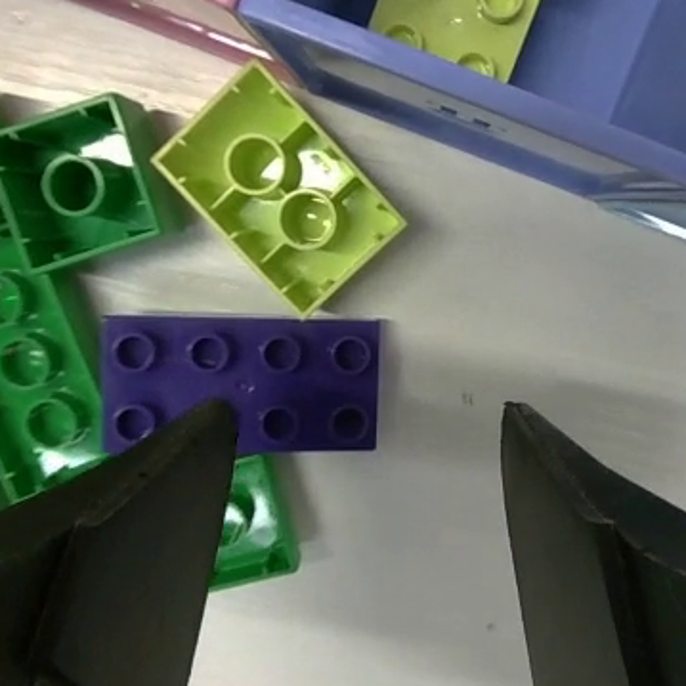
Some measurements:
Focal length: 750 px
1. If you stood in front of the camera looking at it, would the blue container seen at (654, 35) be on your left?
yes
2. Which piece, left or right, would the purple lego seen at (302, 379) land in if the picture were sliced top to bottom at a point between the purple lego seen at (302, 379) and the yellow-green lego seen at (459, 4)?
left
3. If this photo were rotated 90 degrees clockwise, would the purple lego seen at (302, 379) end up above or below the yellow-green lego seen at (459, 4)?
above
